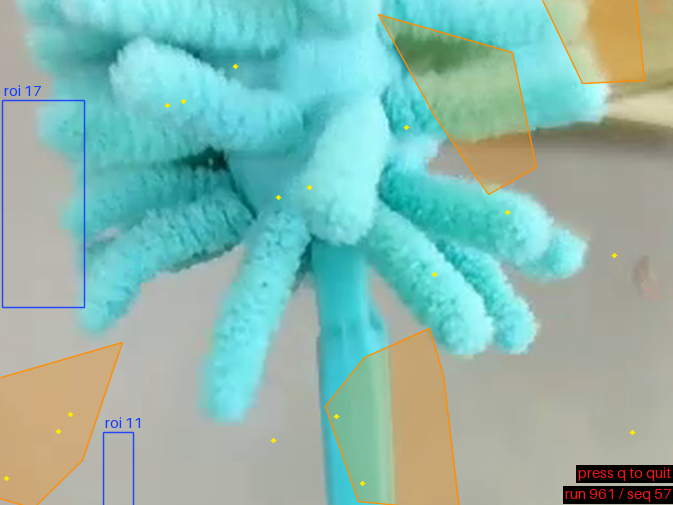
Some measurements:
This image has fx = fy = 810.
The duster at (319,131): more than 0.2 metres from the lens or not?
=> No
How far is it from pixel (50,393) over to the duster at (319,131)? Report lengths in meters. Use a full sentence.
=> The 3D distance between pixel (50,393) and the duster at (319,131) comes to 0.340 metres.
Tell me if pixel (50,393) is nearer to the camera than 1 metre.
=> Yes
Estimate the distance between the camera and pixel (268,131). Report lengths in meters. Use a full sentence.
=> Judging by eye, pixel (268,131) is 0.119 metres from the camera.
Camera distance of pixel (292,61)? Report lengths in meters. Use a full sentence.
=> Pixel (292,61) lies at roughly 0.119 metres from the camera.
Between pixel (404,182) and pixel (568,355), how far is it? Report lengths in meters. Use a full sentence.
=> The direct distance between pixel (568,355) and pixel (404,182) works out to 0.550 metres.
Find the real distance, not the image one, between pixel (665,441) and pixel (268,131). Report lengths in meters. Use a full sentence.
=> As the crow flies, pixel (665,441) to pixel (268,131) is 0.704 metres.
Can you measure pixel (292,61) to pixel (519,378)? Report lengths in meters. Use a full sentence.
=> The Euclidean distance from pixel (292,61) to pixel (519,378) measures 0.524 metres.
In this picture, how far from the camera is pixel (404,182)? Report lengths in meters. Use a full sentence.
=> Along the camera's viewing axis, pixel (404,182) is 0.130 metres out.
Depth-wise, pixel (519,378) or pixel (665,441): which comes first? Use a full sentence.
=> Between pixel (519,378) and pixel (665,441), the one closer to the camera is pixel (519,378).
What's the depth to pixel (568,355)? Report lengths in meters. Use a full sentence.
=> From where the picture was taken, pixel (568,355) is about 0.642 metres away.
